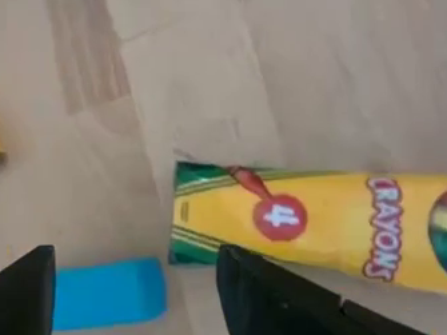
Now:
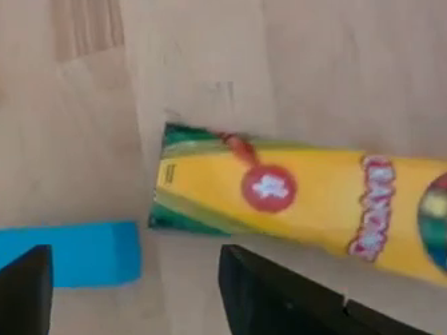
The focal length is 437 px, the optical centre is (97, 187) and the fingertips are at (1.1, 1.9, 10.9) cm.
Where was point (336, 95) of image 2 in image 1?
[337, 122]
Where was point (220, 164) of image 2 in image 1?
[231, 198]
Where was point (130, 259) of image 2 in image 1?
[155, 295]
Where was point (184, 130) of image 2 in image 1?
[194, 168]
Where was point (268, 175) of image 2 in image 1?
[278, 204]
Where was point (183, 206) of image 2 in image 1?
[200, 240]
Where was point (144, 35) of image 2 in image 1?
[148, 82]
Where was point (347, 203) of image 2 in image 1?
[358, 225]
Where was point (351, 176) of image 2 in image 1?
[359, 199]
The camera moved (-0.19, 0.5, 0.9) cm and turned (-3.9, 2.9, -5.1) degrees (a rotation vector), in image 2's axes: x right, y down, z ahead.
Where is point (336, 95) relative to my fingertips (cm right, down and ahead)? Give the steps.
In image 1: (337, 122)
Lens distortion: small
With the camera's turn undone = (337, 122) rotated by (3.9, -2.9, 5.1) degrees = (317, 114)
Disparity in x = 317 - 336 = -19 px
Pixels from centre = 317 - 97 = 220 px
Depth = (focal length · move right - pixels from centre · move ahead) / disparity = (437 · (-0.19) - 220 · 0.9) / (-19) = (-83.03 - 198) / (-19) = -281.03 / (-19) = 14.8 cm
Right of the camera = (x - centre x) · depth / focal length = (336 - 97) · 14.8 / 437 = 8.1 cm
Down from the camera = (y - centre y) · depth / focal length = (95 - 187) · 14.8 / 437 = -3.1 cm
From the fingertips = (right, down, depth) - fingertips = (8.1, -3.1, 14.8) - (1.1, 1.9, 10.9) = (7.0, -5.0, 3.9) cm
If I closed now, would that point be between the fingertips? no
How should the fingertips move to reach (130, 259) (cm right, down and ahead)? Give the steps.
In image 1: (155, 295)
Lens distortion: small
With the camera's turn undone = (155, 295) rotated by (3.9, -2.9, 5.1) degrees = (124, 267)
Disparity in y = 267 - 259 = 8 px, too small to triangulate
Depth by eye ≈ 15.7 cm
Right of the camera = (x - centre x) · depth / focal length = (130 - 97) · 15.7 / 437 = 1.2 cm
Down from the camera = (y - centre y) · depth / focal length = (259 - 187) · 15.7 / 437 = 2.6 cm
From the fingertips = (right, down, depth) - fingertips = (1.2, 2.6, 15.7) - (1.1, 1.9, 10.9) = (0.1, 0.7, 4.8) cm
If I closed now, would that point be between the fingertips? no
